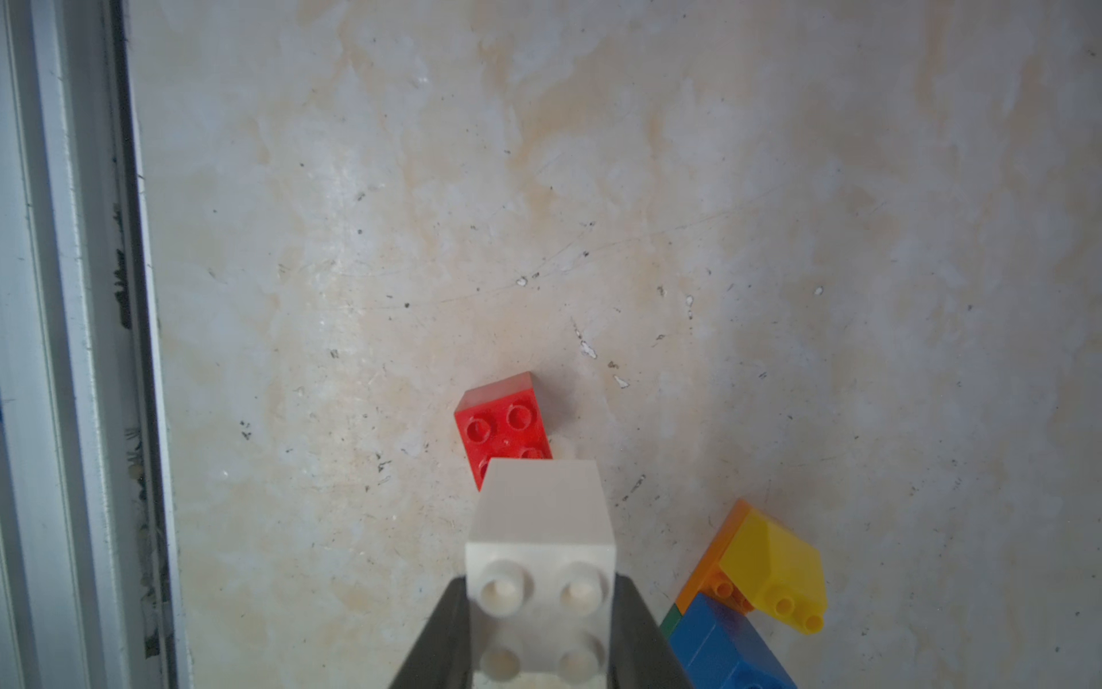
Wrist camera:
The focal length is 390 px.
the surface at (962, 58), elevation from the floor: 0.000 meters
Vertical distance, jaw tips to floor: 0.093 meters
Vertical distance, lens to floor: 0.178 meters
